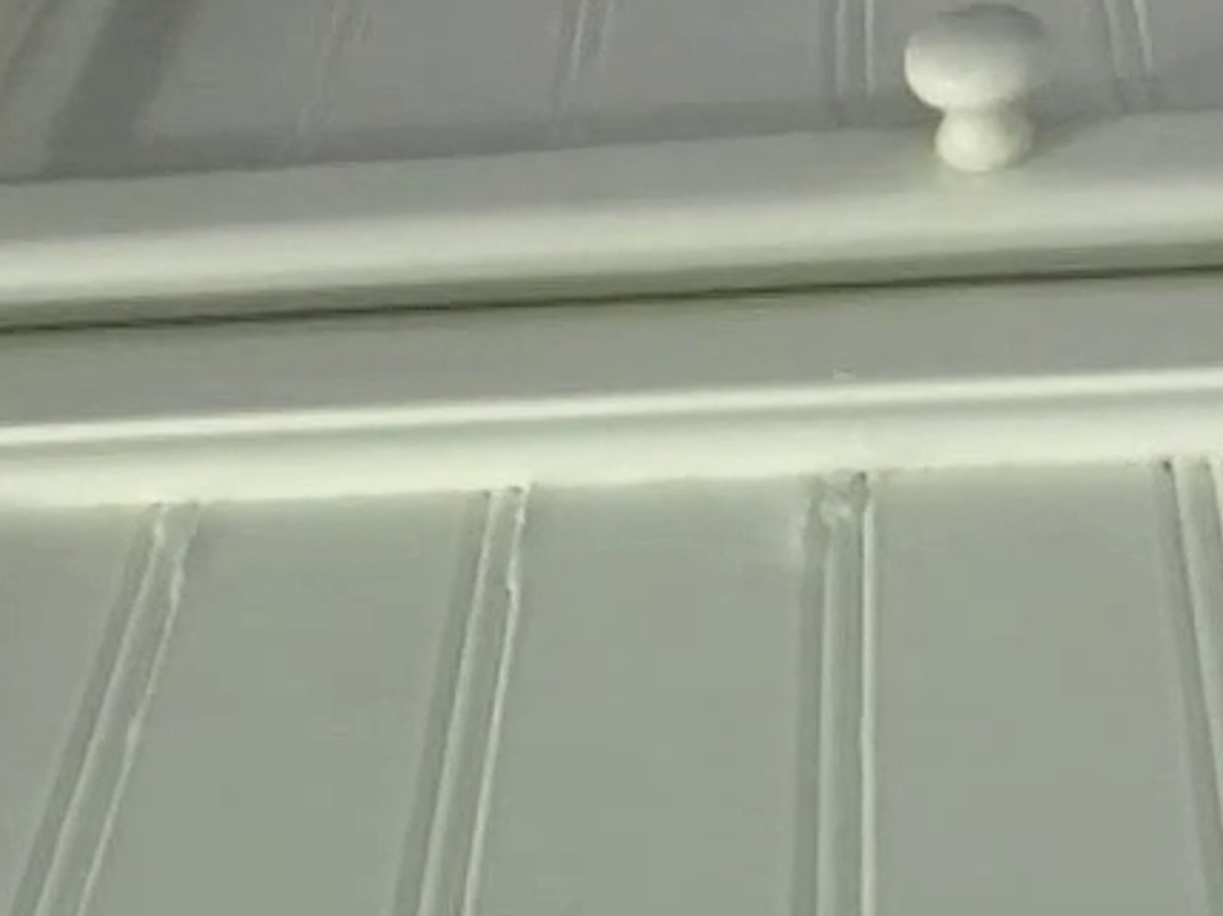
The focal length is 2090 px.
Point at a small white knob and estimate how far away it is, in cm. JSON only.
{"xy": [976, 58], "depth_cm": 35.0}
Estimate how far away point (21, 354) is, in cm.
36.5
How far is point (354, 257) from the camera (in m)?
0.369
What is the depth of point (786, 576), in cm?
32.7
